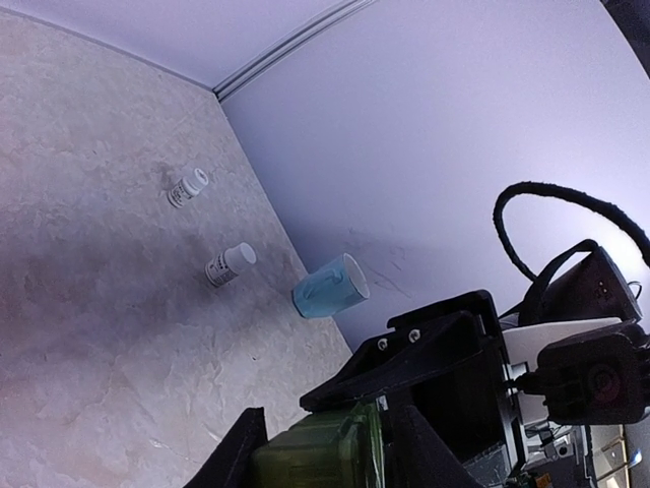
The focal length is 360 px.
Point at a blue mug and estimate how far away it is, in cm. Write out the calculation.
Pixel: (337, 287)
Opposite edges: (317, 270), (342, 310)
Size in pixels = sqrt((342 - 317)^2 + (310 - 270)^2) = 47 px
Actual size ≈ 7.6 cm
Distance from the camera = focal length * actual size / size in pixels = 360 * 7.6 / 47 = 58.2 cm
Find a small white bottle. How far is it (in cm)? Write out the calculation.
Pixel: (236, 259)
Opposite edges: (222, 252), (238, 275)
Size in pixels = sqrt((238 - 222)^2 + (275 - 252)^2) = 28 px
Actual size ≈ 3.3 cm
Distance from the camera = focal length * actual size / size in pixels = 360 * 3.3 / 28 = 42.4 cm
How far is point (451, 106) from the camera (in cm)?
67.2
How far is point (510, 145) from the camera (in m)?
0.647
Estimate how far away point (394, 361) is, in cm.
13.4
